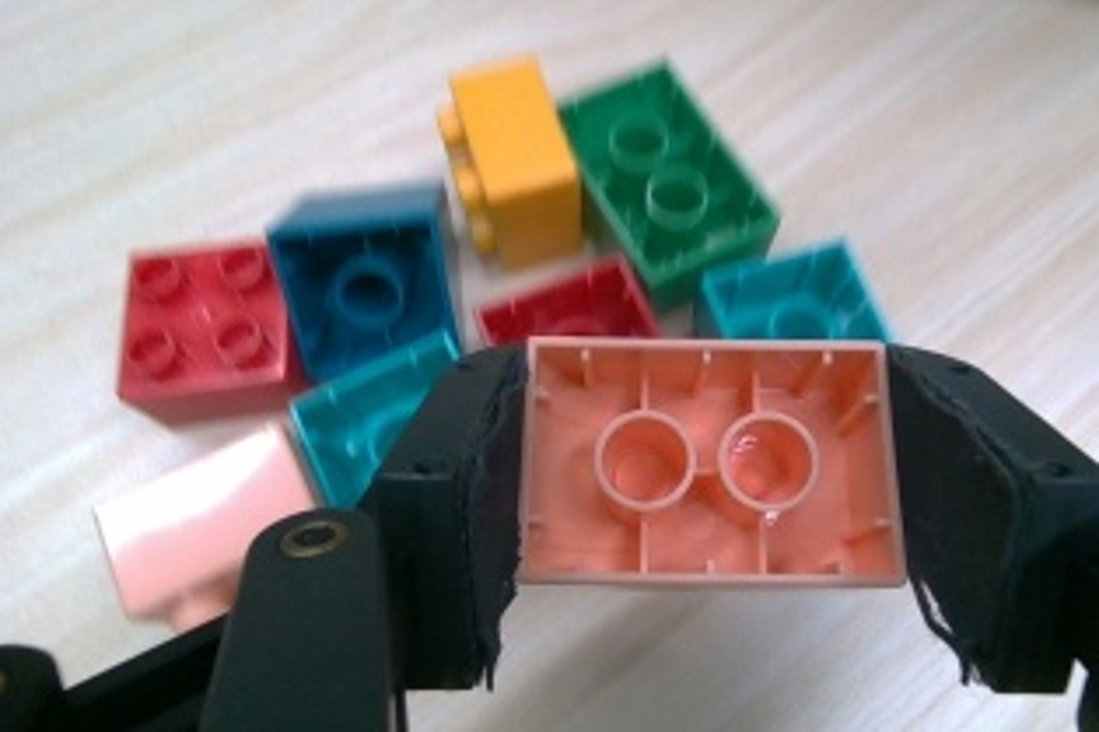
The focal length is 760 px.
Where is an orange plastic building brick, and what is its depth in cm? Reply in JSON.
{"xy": [512, 166], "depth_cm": 14.9}
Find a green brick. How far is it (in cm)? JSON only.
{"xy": [680, 204], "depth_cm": 16.4}
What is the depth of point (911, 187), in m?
0.190
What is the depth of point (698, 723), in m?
0.141
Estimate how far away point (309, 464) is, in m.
0.134
